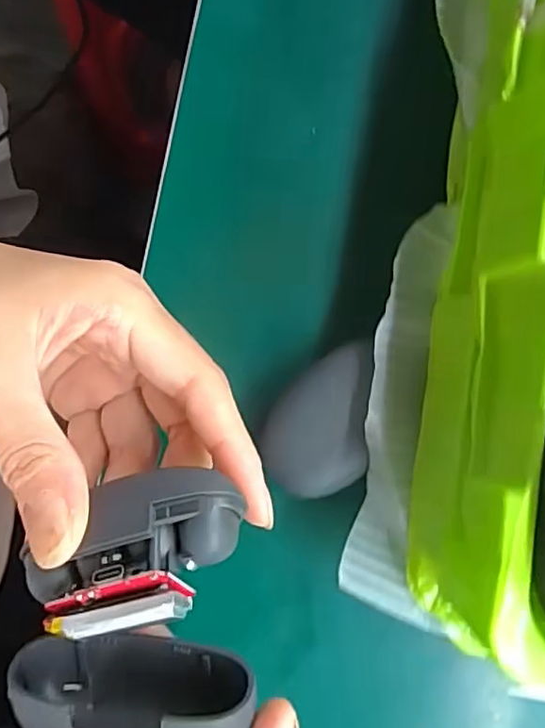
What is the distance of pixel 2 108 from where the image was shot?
2.455 ft

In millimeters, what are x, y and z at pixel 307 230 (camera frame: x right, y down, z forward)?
(16, -61, 255)

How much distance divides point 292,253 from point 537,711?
20.2 cm

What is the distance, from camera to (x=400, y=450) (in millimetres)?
209

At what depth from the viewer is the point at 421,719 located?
233mm

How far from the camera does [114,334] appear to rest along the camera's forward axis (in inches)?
7.13

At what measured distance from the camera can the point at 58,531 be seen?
0.509ft

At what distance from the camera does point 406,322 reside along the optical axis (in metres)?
0.21

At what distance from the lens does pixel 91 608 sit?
0.16 m

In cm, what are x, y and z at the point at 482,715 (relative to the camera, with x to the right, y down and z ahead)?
(7.9, 13.0, 23.2)

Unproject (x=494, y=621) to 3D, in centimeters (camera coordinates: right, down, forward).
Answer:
(5.5, 6.2, 15.0)

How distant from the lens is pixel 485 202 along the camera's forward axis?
0.18 metres

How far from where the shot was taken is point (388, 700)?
23.5 cm
